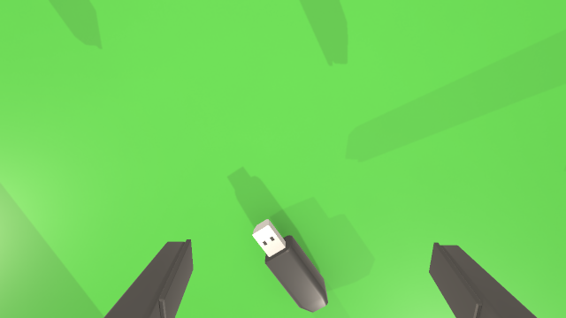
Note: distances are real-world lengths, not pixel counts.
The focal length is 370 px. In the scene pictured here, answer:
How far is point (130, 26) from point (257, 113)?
0.183 feet

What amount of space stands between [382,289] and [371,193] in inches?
1.81

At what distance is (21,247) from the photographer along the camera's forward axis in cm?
16.3

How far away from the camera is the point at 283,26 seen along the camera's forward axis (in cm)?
13.4

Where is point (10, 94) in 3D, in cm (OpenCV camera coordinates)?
(-10.6, -2.5, 14.4)

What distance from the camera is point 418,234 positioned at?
155 millimetres

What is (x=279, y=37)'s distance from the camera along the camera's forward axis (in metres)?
0.135

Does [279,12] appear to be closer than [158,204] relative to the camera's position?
Yes

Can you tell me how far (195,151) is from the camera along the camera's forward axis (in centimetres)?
14.8

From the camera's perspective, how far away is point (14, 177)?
0.505 ft

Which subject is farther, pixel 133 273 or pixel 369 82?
pixel 133 273

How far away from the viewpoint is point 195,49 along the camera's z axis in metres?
0.137

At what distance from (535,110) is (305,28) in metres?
0.092

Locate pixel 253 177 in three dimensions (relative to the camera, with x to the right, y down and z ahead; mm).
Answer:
(-12, 7, 151)

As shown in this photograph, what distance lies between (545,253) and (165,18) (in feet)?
0.587

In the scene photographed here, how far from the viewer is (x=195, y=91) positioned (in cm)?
14.1
